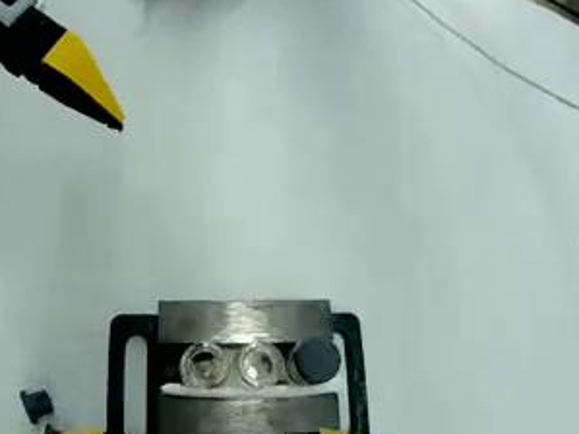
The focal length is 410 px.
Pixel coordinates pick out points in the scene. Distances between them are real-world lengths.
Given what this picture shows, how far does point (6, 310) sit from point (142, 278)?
84mm

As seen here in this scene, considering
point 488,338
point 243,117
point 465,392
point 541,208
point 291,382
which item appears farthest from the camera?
point 541,208

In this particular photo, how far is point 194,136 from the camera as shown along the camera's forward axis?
27.2cm

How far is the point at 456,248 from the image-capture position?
10.82 inches

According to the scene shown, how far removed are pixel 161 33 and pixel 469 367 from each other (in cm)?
34.9

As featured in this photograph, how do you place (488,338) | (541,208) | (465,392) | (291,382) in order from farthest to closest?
1. (541,208)
2. (488,338)
3. (465,392)
4. (291,382)

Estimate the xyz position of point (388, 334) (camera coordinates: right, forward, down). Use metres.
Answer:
(0.061, 0.234, 0.068)

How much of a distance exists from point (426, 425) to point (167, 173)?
225 millimetres

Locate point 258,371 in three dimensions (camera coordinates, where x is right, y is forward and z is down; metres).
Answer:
(-0.011, 0.161, 0.063)

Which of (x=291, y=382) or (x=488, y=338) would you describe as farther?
(x=488, y=338)

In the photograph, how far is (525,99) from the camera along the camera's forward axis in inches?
15.54

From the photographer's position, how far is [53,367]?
0.597 ft

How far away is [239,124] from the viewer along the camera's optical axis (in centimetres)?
28.4

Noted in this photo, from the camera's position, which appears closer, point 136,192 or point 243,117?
point 136,192

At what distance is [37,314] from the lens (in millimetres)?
193

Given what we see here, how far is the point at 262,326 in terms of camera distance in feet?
0.579

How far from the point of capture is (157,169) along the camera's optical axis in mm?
253

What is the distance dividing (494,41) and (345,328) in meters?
0.427

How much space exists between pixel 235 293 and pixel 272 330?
2.18 inches

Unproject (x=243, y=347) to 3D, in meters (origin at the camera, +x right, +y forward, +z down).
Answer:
(-0.018, 0.167, 0.055)

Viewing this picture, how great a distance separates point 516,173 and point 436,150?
0.290ft

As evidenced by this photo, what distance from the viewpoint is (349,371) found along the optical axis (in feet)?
0.701

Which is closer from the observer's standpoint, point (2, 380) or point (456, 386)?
point (2, 380)
